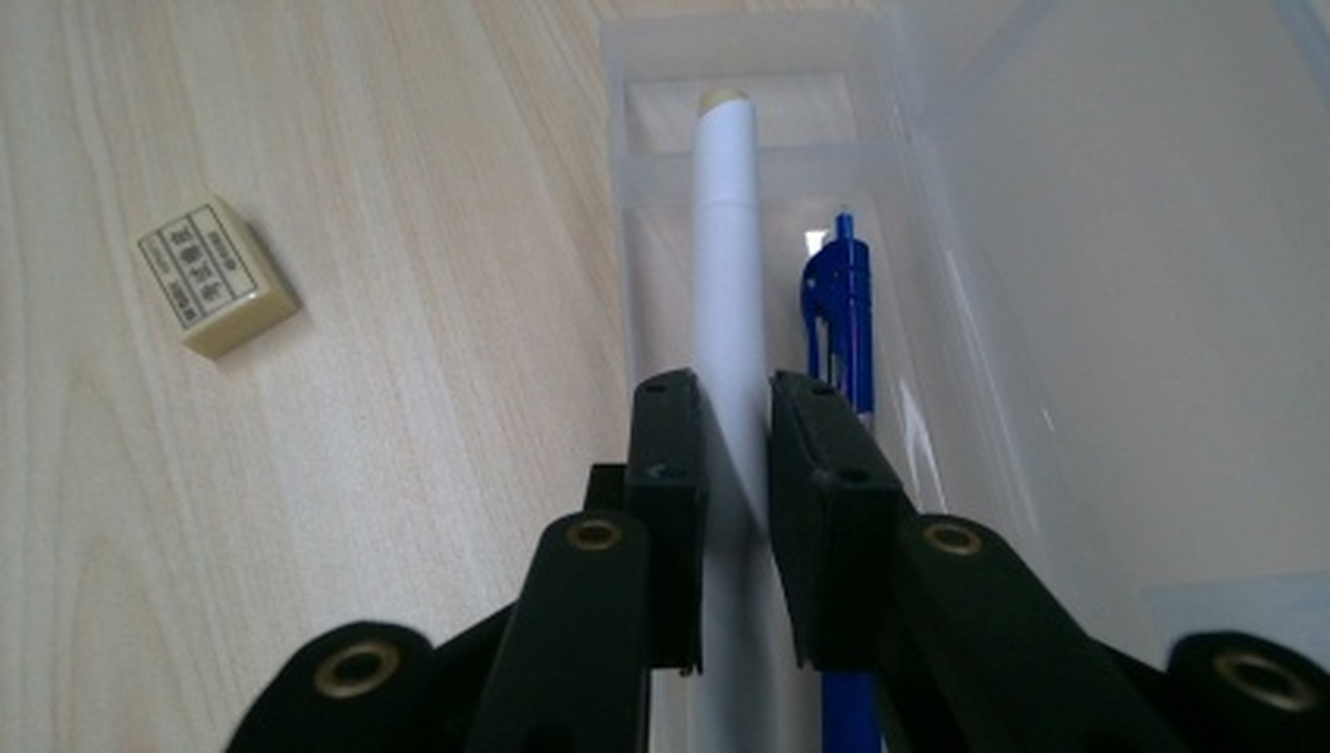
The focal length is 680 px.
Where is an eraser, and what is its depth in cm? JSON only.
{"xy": [214, 277], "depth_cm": 15.3}
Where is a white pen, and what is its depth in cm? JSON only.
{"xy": [726, 221], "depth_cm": 9.7}
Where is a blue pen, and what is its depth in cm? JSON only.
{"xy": [842, 299], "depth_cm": 15.6}
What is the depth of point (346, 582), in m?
0.144
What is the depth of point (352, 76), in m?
0.189
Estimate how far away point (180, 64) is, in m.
0.189
